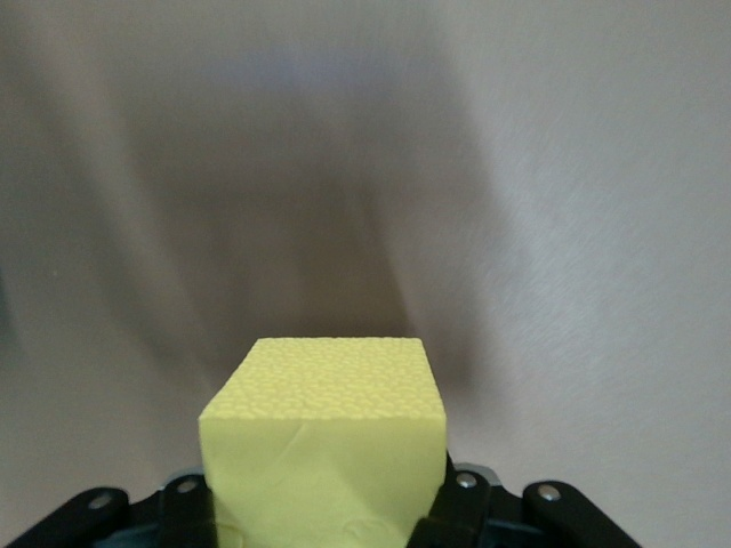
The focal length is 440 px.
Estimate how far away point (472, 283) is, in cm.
16.4
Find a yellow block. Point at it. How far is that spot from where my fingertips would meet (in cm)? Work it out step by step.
Where the fingertips would meet: pixel (339, 436), depth ~ 16.4 cm
Yellow block: pixel (323, 434), depth ~ 10.3 cm
Ahead = object depth - fingertip depth = 10.3 - 16.4 = -6.1 cm
Right of the fingertips ~ 0.0 cm
Down from the fingertips ~ -2.3 cm
Total distance = sqrt(ahead**2 + right**2 + down**2) = sqrt((-6.1)**2 + 0.0**2 + (-2.3)**2) = 6.5 cm
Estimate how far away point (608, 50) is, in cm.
14.4
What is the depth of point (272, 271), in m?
0.173
